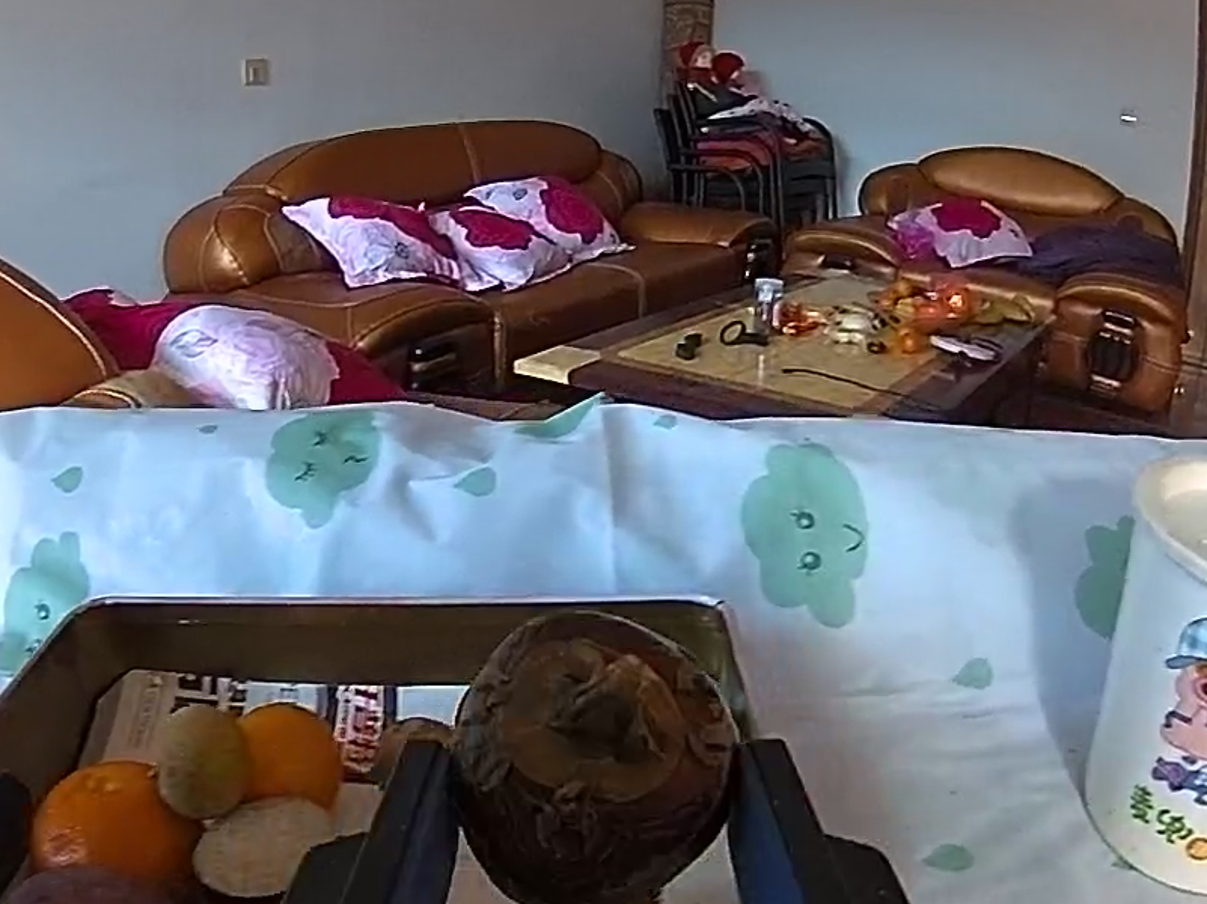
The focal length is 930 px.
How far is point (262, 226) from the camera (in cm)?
241.3
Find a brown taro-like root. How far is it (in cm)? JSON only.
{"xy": [595, 743], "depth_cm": 11.0}
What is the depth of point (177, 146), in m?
2.451
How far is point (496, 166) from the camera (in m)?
3.162
